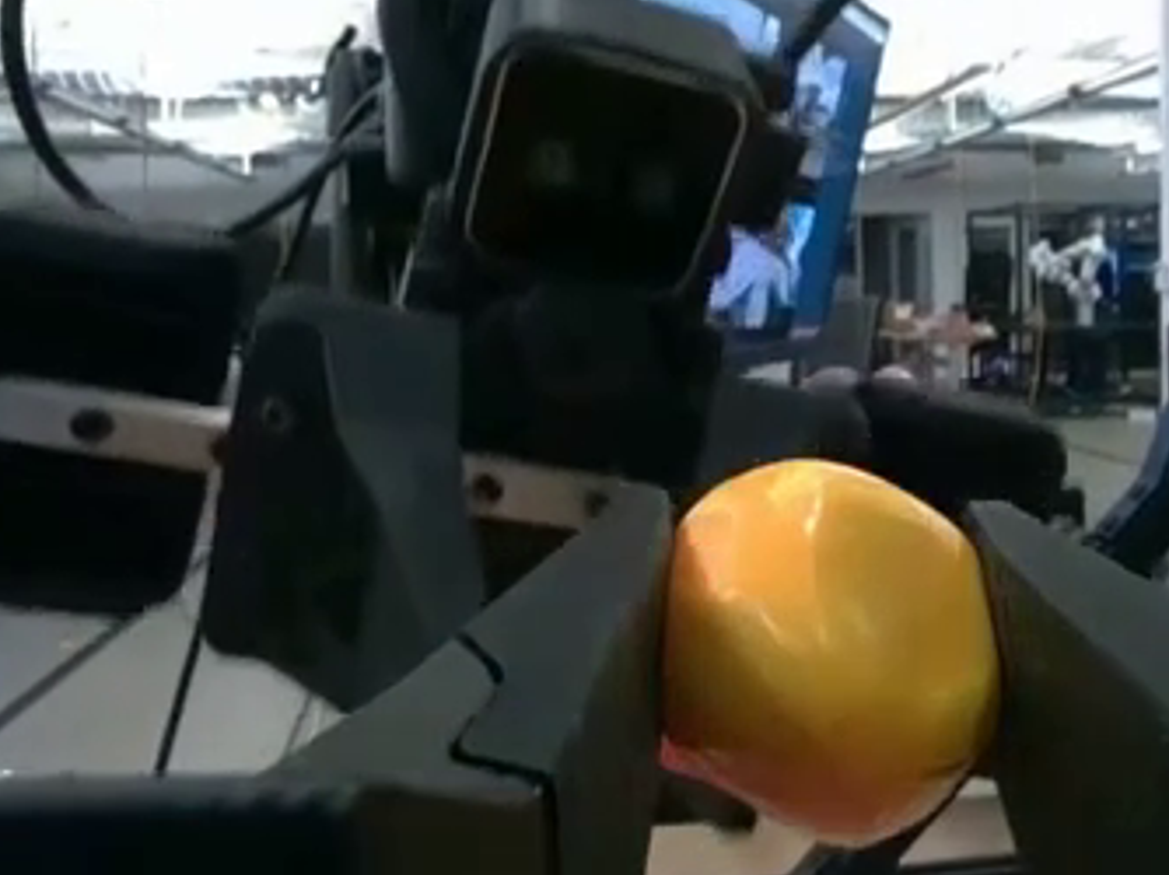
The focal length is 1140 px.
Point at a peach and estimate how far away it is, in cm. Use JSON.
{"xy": [831, 652], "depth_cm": 8.5}
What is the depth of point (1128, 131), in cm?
504.9
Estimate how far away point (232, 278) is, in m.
0.18
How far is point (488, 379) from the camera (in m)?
0.19
